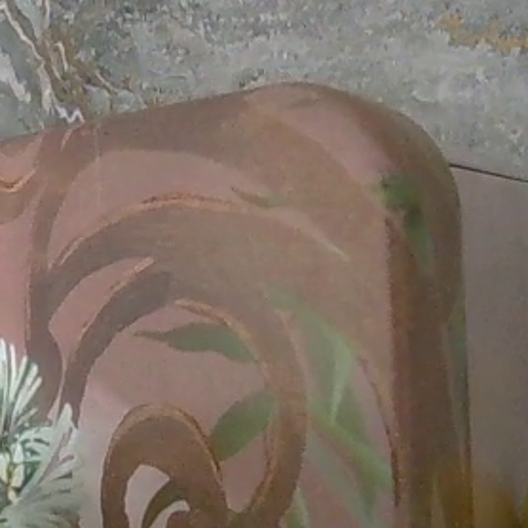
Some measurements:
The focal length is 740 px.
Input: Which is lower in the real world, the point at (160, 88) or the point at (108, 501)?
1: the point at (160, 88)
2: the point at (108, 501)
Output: 1
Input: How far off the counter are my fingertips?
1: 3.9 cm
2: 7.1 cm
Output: 2
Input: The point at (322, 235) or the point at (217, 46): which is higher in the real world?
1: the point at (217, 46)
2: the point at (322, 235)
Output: 2
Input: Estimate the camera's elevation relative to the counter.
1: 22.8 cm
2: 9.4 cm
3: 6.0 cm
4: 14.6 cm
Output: 4
